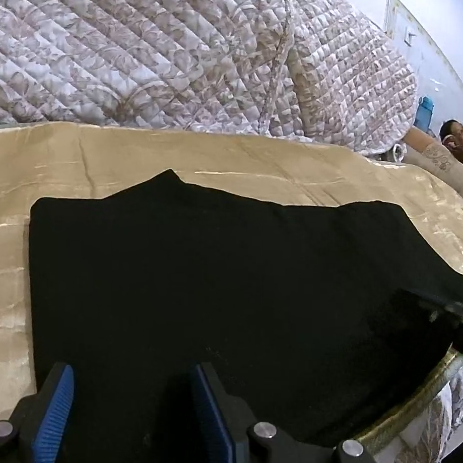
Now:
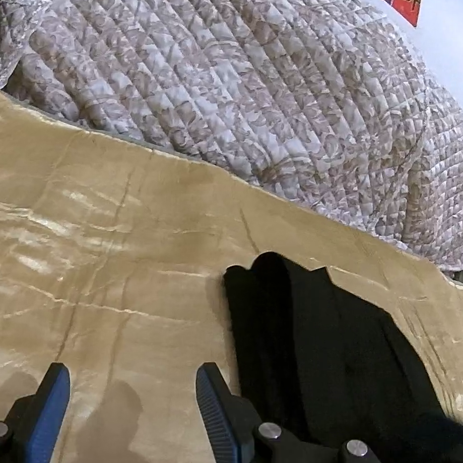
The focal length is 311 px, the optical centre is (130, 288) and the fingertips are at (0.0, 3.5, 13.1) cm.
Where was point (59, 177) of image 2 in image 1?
out of view
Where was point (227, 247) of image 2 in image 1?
[48, 189]
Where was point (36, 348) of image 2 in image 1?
out of view
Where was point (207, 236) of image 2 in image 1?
[27, 186]
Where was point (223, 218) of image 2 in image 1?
[54, 165]
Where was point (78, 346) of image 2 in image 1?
out of view
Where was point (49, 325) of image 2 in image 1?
out of view
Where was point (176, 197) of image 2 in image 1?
[8, 164]
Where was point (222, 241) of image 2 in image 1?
[43, 185]
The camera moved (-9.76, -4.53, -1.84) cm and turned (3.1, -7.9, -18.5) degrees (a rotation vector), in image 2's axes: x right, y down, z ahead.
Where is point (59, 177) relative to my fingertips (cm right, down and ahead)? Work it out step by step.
Same point in image 1: out of view, so can't triangulate
Depth by eye ~ 29.2 cm
Right of the camera ~ -7.2 cm
Down from the camera ~ -11.2 cm
Offset = (right, down, depth) - fingertips = (-7.2, -11.2, 29.2) - (0.0, 3.5, 13.1) = (-7.2, -14.7, 16.1) cm
Between the fingers? no
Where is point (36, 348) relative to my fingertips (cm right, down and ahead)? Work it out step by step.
Same point in image 1: out of view, so can't triangulate
Depth by eye ~ 15.8 cm
Right of the camera ~ -5.0 cm
Down from the camera ~ 3.2 cm
Offset = (right, down, depth) - fingertips = (-5.0, 3.2, 15.8) - (0.0, 3.5, 13.1) = (-5.0, -0.3, 2.7) cm
Between the fingers? no
